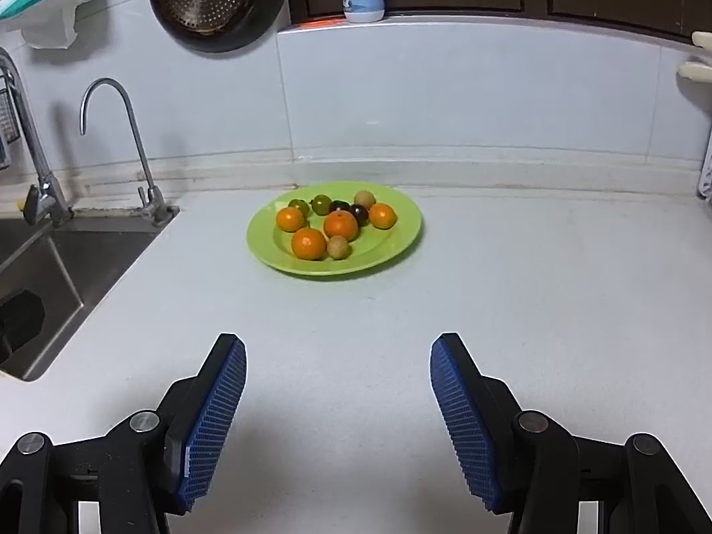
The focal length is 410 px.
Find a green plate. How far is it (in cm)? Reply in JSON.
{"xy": [399, 239], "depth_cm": 47.0}
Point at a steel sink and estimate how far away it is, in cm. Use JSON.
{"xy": [32, 266], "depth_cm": 56.4}
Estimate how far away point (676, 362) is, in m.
0.273
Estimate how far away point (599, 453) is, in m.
0.065
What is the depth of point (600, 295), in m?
0.367
